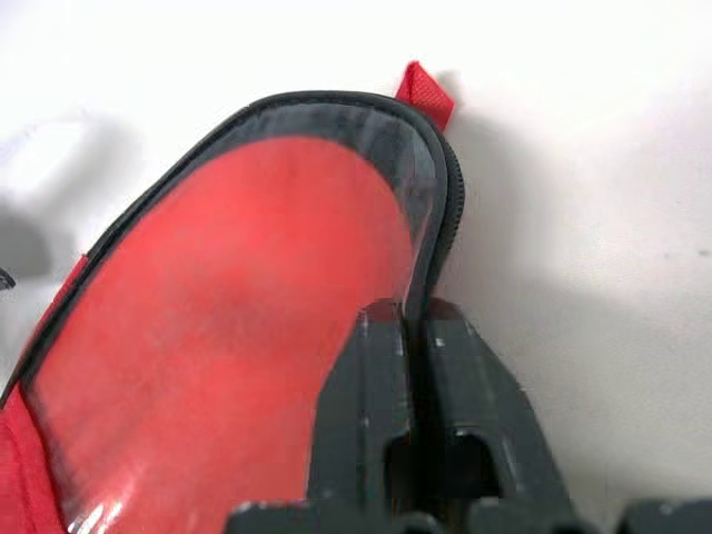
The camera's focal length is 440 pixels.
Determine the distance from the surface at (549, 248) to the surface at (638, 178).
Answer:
Around 2.8 centimetres.
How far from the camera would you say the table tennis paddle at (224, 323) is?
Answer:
Around 13.3 centimetres.
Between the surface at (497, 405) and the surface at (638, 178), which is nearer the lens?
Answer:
The surface at (497, 405).
